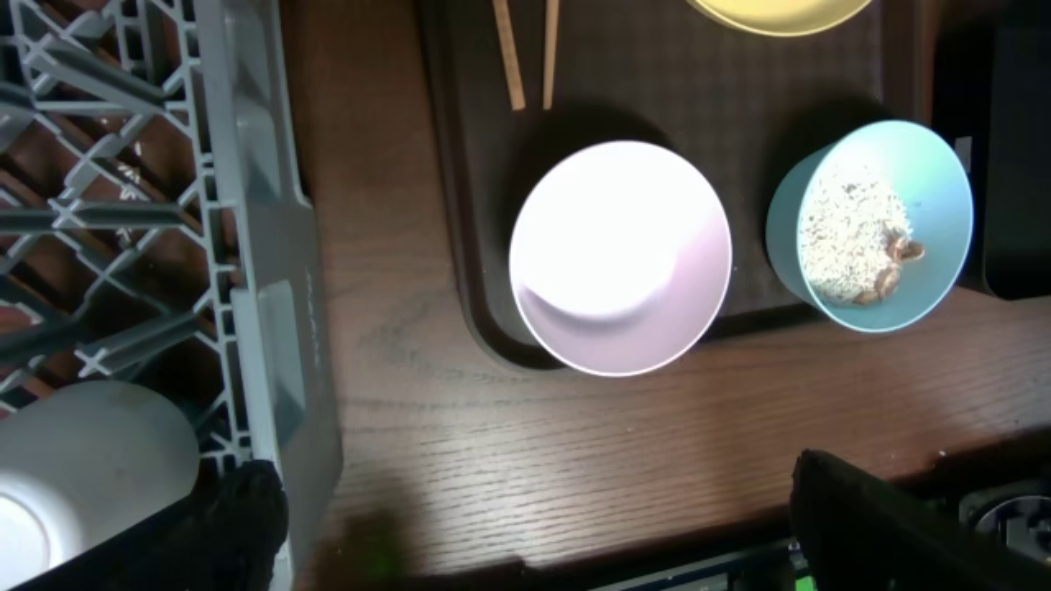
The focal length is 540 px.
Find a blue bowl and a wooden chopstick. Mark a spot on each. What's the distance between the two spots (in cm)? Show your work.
Blue bowl: at (917, 161), depth ~ 31.6 cm
Wooden chopstick: at (504, 40), depth ~ 28.8 cm
Gap across the image ~ 25.2 cm
Depth gap = 31.6 - 28.8 = 2.8 cm
Straight-line distance = sqrt(gap across the image**2 + depth gap**2) = sqrt(25.2**2 + 2.8**2) = 25.4 cm
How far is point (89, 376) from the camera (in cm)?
26.6
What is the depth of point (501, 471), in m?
0.325
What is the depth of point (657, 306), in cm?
31.1
